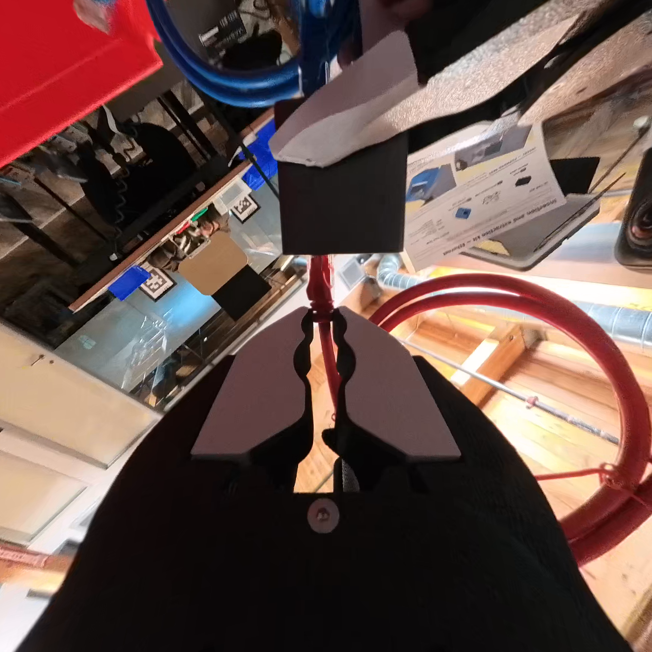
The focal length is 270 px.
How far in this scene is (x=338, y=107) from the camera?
87 millimetres

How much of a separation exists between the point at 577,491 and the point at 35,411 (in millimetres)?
5244

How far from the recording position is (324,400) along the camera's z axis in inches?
130.09

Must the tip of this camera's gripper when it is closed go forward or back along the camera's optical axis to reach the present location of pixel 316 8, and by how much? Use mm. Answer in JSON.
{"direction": "back", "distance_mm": 55}

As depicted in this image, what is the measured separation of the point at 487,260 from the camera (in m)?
0.64

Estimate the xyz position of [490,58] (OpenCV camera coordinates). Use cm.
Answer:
(4.5, -7.4, 7.5)

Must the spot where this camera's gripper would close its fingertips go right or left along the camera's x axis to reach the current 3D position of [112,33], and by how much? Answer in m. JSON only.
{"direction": "left", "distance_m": 0.188}

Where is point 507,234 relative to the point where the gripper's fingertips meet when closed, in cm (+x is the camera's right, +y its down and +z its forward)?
(36.2, -17.4, 40.1)

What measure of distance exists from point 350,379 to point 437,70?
0.293ft

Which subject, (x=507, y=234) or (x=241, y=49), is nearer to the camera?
(x=507, y=234)

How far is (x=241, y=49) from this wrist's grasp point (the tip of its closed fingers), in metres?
2.16

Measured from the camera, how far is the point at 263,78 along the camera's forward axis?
12.3cm

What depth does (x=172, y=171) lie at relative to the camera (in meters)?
1.70

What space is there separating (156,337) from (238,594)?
4147mm

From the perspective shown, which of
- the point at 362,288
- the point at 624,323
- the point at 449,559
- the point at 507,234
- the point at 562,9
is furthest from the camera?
the point at 362,288

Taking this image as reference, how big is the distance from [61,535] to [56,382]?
215.4cm

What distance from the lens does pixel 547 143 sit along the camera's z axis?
4286mm

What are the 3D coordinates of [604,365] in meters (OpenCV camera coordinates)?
(0.112, 0.016, 0.110)

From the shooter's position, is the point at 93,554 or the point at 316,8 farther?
the point at 316,8

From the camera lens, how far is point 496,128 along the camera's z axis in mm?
133

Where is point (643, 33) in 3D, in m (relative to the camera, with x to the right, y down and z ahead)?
(0.094, -0.087, 0.081)

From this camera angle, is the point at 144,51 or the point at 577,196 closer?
the point at 144,51

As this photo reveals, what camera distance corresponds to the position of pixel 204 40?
16.52 inches

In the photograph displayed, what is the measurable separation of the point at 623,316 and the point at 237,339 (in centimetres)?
395.0

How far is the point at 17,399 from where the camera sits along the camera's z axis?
311.4cm

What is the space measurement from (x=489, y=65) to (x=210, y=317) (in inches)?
160.23

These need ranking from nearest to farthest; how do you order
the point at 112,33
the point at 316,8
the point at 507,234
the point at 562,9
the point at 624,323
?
1. the point at 562,9
2. the point at 316,8
3. the point at 112,33
4. the point at 507,234
5. the point at 624,323
